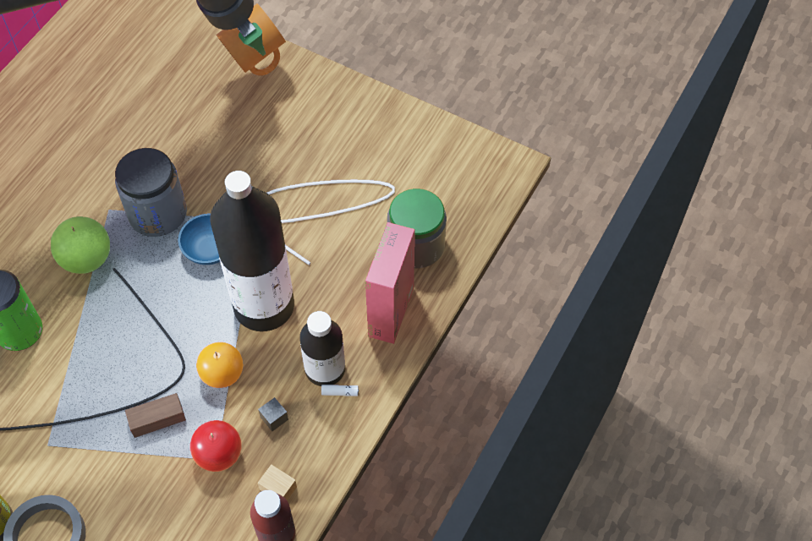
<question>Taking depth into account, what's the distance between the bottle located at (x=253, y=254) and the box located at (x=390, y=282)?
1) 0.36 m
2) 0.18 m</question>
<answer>2</answer>
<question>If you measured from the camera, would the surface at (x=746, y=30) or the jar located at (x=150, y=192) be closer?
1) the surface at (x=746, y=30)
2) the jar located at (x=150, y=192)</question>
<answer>1</answer>
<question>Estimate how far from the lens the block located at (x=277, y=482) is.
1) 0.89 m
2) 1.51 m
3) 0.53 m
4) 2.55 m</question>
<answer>2</answer>
